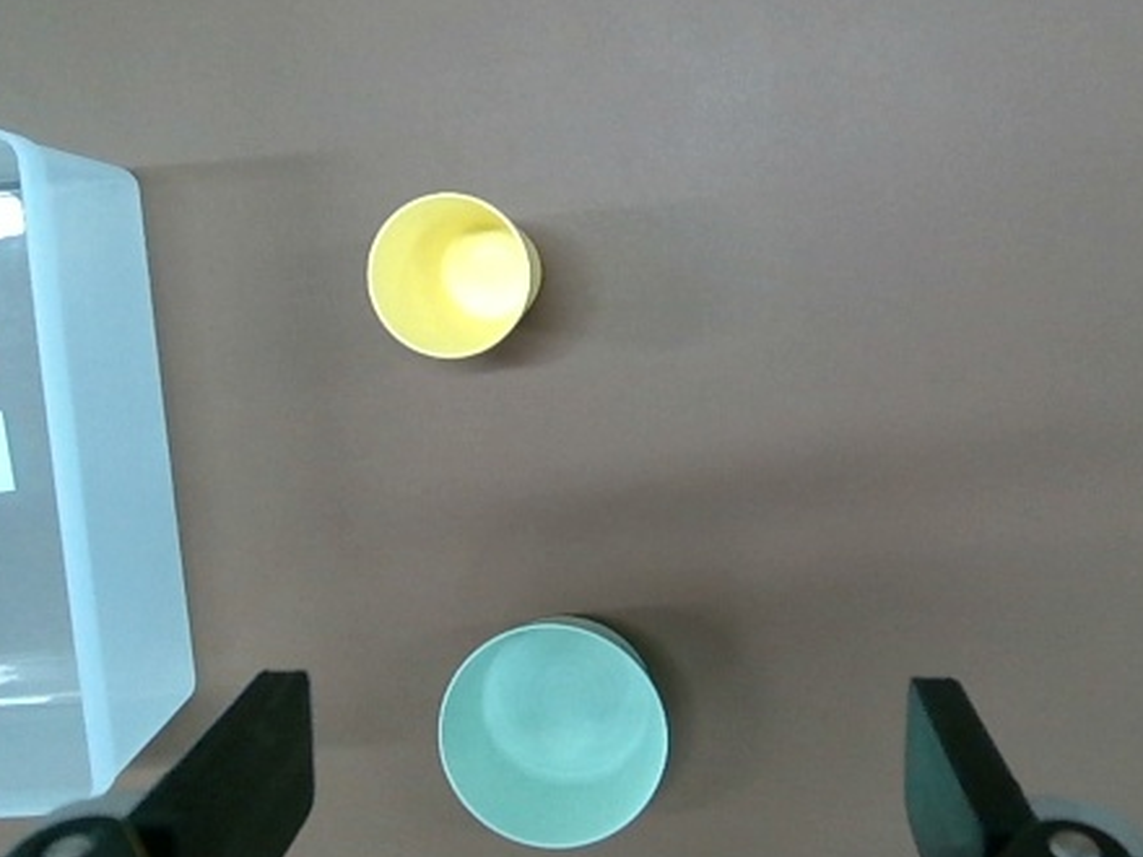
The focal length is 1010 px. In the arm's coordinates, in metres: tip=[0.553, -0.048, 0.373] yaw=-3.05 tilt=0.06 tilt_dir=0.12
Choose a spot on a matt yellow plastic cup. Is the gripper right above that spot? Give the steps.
Matt yellow plastic cup: pixel (453, 273)
Spot straight below the gripper: (702, 364)
Error right in the image ≈ -0.130 m
Error up in the image ≈ 0.051 m
Image right, in the arm's axes = (cos(yaw), sin(yaw)) = (cos(-3.05), sin(-3.05)) = (-0.996, -0.091)
Image up, in the arm's axes = (-sin(yaw), cos(yaw)) = (0.091, -0.996)
Move = error right · image right + error up · image up = -0.130 · (-0.996, -0.091) + 0.051 · (0.091, -0.996) = (0.134, -0.039) m
Goal = tip + move = (0.553, -0.048) + (0.134, -0.039) = (0.687, -0.087) m
Length of the move = √(0.134² + (-0.039)²) = 0.140 m
Lined up (within 0.02 m)? 0.140 ≥ 0.02, so no
